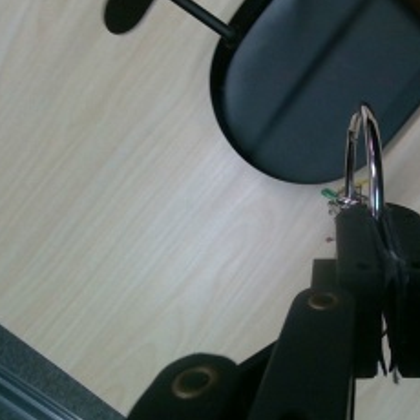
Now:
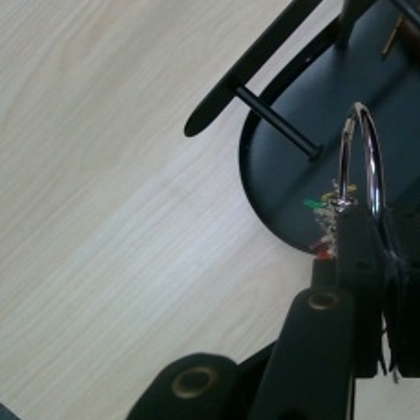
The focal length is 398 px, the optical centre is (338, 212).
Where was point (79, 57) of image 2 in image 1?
[55, 16]
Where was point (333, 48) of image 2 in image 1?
out of view
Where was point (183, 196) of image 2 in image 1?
[167, 141]
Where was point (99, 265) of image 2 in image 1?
[98, 214]
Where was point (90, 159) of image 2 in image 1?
[78, 114]
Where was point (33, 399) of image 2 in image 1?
[57, 340]
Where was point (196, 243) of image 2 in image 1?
[184, 186]
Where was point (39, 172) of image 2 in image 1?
[33, 131]
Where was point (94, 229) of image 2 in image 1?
[89, 180]
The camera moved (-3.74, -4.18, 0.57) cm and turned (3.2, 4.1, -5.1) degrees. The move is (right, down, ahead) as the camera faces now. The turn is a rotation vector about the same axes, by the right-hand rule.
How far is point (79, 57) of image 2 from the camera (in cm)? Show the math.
Same point in image 1: (55, 16)
Lens distortion: small
With the camera's turn undone = (55, 16) rotated by (-3.2, -4.1, 5.1) degrees = (37, 7)
Disparity in y = 7 − 57 = -50 px
Pixels from centre = 7 − 212 = -205 px
Depth = (focal length × move down − pixels from centre × move ahead) ÷ disparity = (398 × (-4.18) − (-205) × 0.57) ÷ (-50) = (-1663.64 − (-116.85)) ÷ (-50) = -1546.79 ÷ (-50) = 30.9 cm
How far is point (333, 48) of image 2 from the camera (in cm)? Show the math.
Same point in image 1: out of view, so can't triangulate
Estimated depth ≈ 32.3 cm
